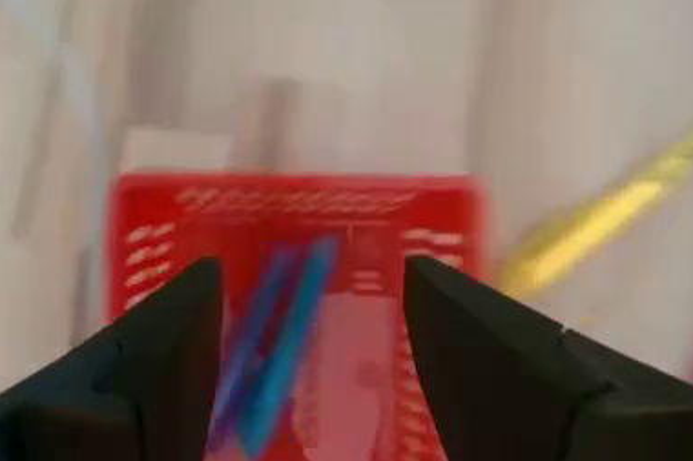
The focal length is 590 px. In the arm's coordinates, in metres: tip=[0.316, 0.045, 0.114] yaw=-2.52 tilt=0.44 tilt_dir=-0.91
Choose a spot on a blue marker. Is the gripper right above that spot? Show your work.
Blue marker: at (287, 328)
Going straight down, the gripper lands at: (297, 263)
Offset right in the image ≈ -0.004 m
Offset up in the image ≈ -0.025 m
Image right, in the arm's axes = (cos(yaw), sin(yaw)) = (cos(-2.52), sin(-2.52)) = (-0.813, -0.582)
Image up, in the arm's axes = (-sin(yaw), cos(yaw)) = (0.582, -0.813)
Move = offset right × image right + offset up × image up = -0.004 × (-0.813, -0.582) + (-0.025) × (0.582, -0.813) = (-0.011, 0.023) m
Target = tip + move = (0.316, 0.045) + (-0.011, 0.023) = (0.305, 0.068) m
Distance to move = √((-0.011)² + 0.023²) = 0.025 m
Lined up (within 0.02 m)? 0.025 ≥ 0.02, so no
